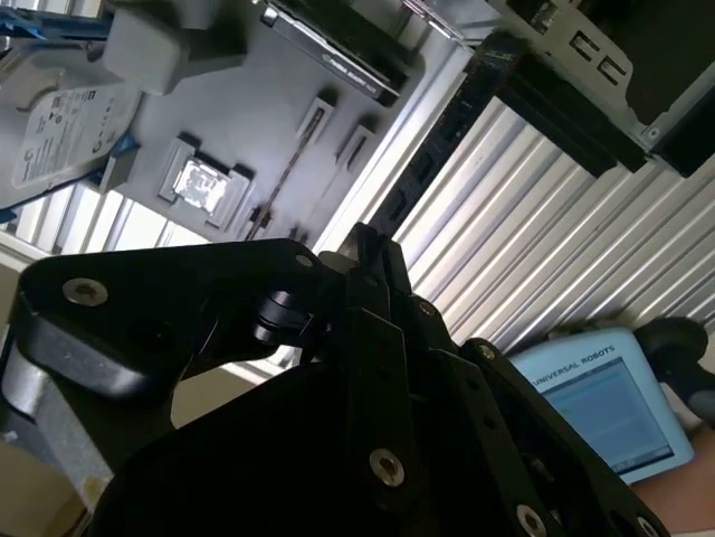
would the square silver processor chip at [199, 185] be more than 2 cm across yes
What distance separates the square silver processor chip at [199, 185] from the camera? about 348 mm
